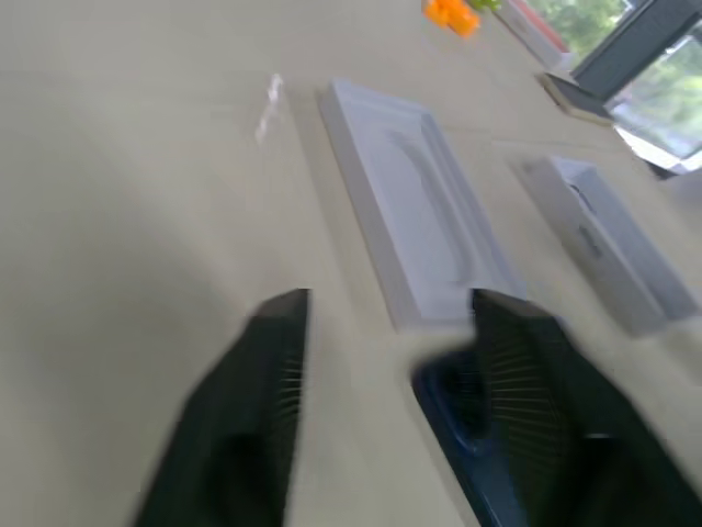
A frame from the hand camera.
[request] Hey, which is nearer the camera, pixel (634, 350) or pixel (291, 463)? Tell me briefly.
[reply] It's pixel (291, 463).
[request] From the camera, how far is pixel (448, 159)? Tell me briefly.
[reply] It's 0.315 meters away.
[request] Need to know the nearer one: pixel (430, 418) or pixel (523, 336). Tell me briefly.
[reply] Going with pixel (523, 336).
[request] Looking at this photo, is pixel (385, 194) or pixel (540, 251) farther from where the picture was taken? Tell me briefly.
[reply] Pixel (540, 251), by depth.
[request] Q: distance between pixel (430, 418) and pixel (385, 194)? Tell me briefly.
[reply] The distance is about 0.129 meters.
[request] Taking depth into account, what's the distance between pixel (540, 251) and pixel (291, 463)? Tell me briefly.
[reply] Estimated: 0.295 meters.
